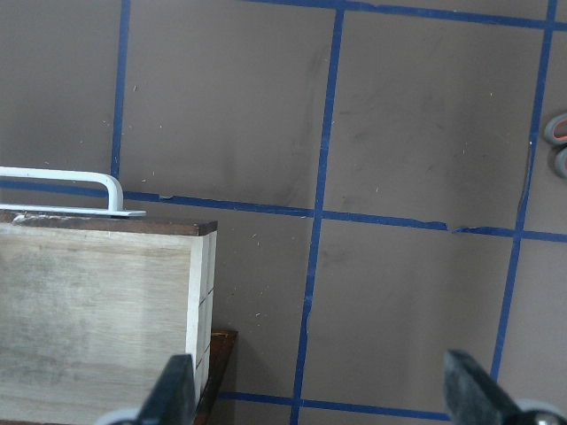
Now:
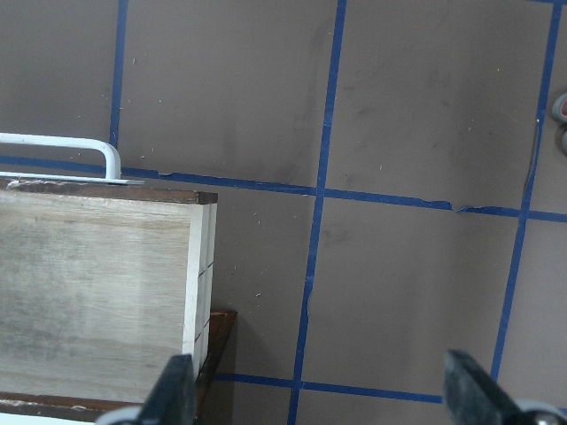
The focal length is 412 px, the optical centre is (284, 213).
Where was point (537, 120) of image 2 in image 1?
[530, 143]
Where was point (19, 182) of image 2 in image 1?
[25, 217]
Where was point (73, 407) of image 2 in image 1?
out of view
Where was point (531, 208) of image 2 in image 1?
[525, 228]
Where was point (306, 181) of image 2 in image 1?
[304, 204]
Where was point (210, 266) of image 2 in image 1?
[210, 292]
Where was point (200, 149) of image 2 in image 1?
[200, 172]
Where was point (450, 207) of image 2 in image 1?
[445, 228]
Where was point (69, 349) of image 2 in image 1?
[73, 374]
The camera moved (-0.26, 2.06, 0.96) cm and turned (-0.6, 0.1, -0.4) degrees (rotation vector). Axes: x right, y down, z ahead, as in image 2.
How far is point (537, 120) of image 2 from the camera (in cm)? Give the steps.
Same point in image 1: (530, 143)
Lens distortion: small
Without the rotation = (530, 143) rotated by (0.6, -0.1, 0.4) degrees = (530, 140)
Shift in y = 140 - 120 = 20 px
Pixels from centre = 140 - 213 = -73 px
Depth = (focal length * move down - pixels from centre * move ahead) / shift = (412 * 2.06 - (-73) * 0.96) / 20 = (848.72 - (-70.08)) / 20 = 918.8 / 20 = 45.9 cm
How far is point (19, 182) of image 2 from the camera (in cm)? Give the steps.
Same point in image 1: (25, 217)
Lens distortion: small
Without the rotation = (25, 217) rotated by (0.6, -0.1, 0.4) degrees = (24, 211)
Shift in y = 211 - 182 = 29 px
Pixels from centre = 211 - 213 = -2 px
Depth = (focal length * move down - pixels from centre * move ahead) / shift = (412 * 2.06 - (-2) * 0.96) / 29 = (848.72 - (-1.92)) / 29 = 850.64 / 29 = 29.3 cm
